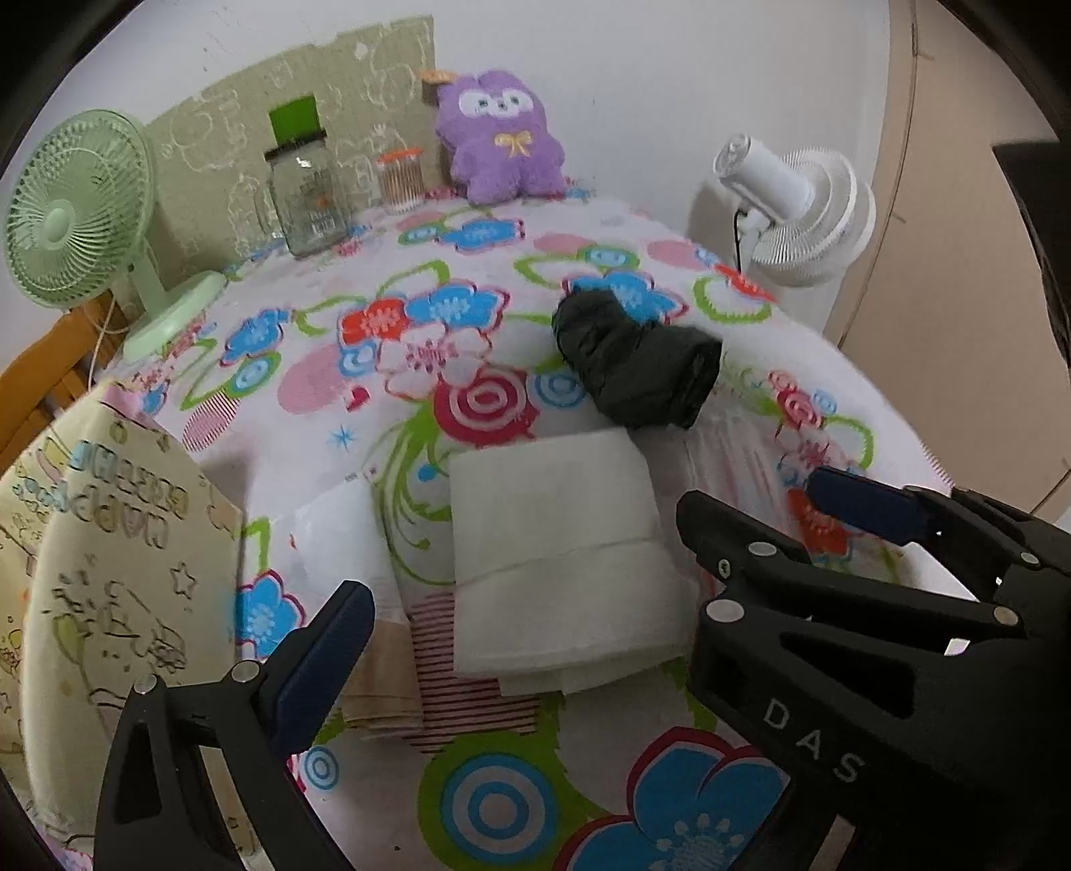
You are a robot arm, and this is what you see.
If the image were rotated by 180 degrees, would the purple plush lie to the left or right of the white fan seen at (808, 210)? Right
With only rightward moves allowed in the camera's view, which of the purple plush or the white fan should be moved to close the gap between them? The purple plush
